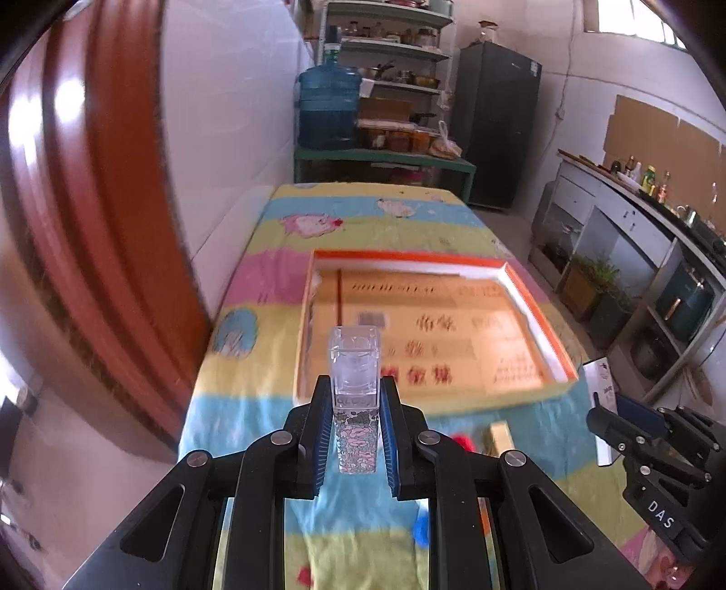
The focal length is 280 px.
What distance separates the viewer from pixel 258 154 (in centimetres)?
49.9

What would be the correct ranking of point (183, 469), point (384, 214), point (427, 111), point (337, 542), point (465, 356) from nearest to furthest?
point (183, 469), point (337, 542), point (465, 356), point (384, 214), point (427, 111)

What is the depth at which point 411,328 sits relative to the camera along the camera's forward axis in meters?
0.31

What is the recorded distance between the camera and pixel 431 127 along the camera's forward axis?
1907 millimetres

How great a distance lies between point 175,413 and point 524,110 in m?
2.63

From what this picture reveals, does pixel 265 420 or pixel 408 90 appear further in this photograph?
pixel 408 90

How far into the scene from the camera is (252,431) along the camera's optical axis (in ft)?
0.70

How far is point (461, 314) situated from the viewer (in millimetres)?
335

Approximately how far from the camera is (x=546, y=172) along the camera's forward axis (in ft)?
5.64

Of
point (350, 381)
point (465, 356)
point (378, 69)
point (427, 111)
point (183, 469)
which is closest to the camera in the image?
point (183, 469)

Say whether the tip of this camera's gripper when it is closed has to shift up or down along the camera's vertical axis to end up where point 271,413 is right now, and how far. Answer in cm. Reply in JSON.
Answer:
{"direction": "down", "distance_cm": 5.6}

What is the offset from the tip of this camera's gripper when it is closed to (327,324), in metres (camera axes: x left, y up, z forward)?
(0.033, 0.019, 0.176)

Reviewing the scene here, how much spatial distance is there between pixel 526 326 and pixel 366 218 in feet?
1.17

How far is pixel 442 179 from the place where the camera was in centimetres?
224.7

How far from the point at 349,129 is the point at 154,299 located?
3.677 feet

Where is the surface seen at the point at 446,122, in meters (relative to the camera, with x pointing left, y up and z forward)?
(-0.732, 1.557, 1.860)

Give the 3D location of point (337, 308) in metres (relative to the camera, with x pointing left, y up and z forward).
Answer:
(0.024, 0.002, 0.323)

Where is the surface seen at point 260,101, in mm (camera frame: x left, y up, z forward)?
(204, 437, 439)

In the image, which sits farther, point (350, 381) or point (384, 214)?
point (384, 214)

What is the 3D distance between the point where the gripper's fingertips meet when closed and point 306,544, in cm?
14.2

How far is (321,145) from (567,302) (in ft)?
4.74

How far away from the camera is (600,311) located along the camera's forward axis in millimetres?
981

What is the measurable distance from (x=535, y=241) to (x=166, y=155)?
186.3 centimetres

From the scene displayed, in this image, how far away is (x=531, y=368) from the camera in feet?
0.93

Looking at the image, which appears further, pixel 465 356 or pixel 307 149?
pixel 307 149

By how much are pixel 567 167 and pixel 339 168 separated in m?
1.45

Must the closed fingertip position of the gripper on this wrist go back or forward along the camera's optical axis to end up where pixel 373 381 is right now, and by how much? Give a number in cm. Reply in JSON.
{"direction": "back", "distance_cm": 2.4}
